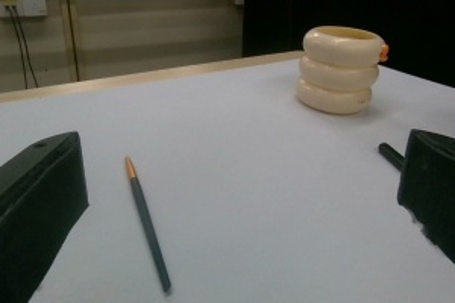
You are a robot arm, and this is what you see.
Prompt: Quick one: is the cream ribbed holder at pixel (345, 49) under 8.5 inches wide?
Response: yes

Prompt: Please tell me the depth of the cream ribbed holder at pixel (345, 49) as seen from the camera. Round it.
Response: approx. 39 centimeters

